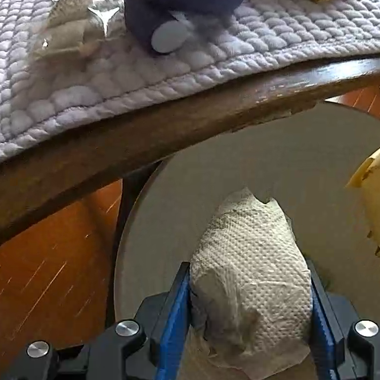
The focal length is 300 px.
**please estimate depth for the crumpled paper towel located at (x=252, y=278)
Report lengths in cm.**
8.8cm

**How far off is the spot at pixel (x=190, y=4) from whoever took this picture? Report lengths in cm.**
9.4cm

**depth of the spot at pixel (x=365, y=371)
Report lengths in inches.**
2.1in

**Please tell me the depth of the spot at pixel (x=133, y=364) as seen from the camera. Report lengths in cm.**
6.5cm

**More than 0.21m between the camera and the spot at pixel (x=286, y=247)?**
No

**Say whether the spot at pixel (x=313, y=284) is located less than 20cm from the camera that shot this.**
Yes

